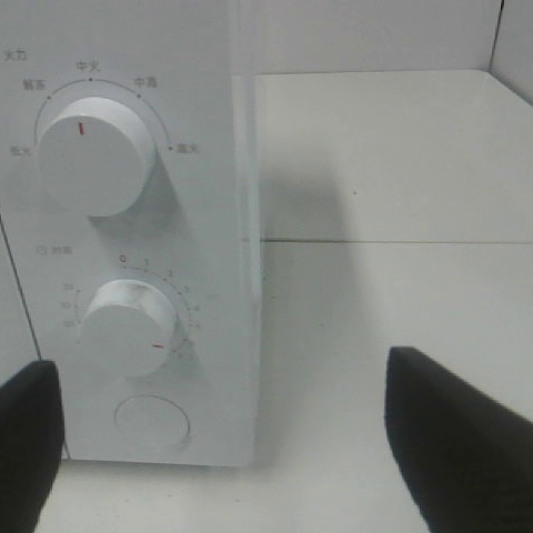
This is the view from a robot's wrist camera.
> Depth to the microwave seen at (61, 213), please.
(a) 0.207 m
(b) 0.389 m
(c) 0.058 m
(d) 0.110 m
(a)
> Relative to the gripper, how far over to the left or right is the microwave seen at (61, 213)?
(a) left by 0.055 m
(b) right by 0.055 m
(a)
